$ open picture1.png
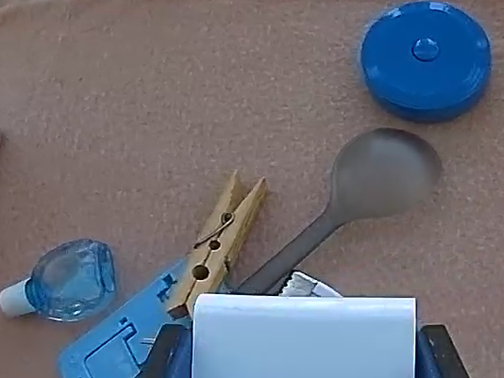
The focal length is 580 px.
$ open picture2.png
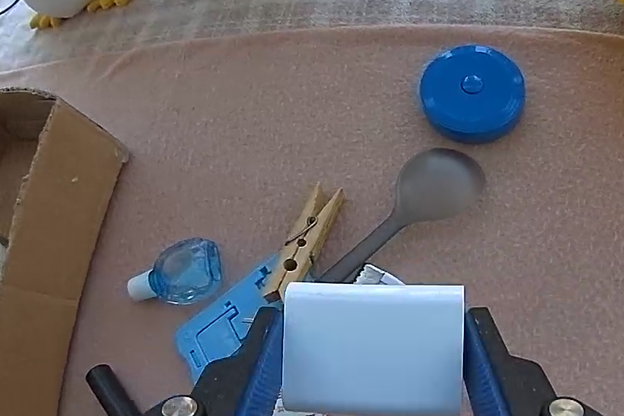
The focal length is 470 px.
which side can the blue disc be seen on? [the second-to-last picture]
right
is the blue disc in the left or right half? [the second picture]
right
